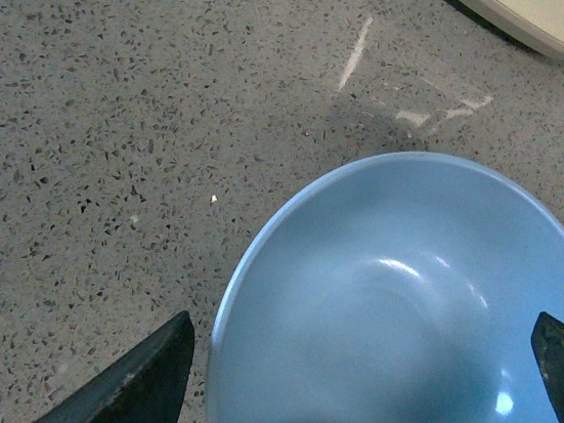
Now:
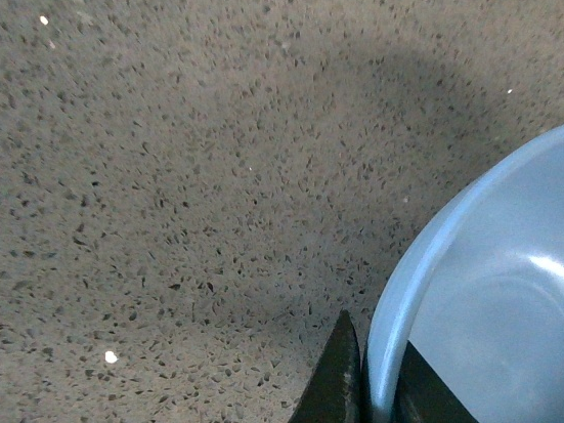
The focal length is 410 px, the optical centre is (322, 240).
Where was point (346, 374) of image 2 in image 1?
on the gripper
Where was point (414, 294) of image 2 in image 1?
moved
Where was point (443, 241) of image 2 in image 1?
moved
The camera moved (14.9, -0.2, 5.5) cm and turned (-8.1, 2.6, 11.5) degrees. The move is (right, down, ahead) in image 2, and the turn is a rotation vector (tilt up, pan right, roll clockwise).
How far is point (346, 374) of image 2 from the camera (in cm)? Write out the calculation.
Same point in image 1: it moves with the camera, so can't triangulate
Depth by eye ≈ 7.4 cm
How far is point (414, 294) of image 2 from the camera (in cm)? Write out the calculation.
Same point in image 1: it moved, so can't triangulate
Depth by eye ≈ 7.5 cm
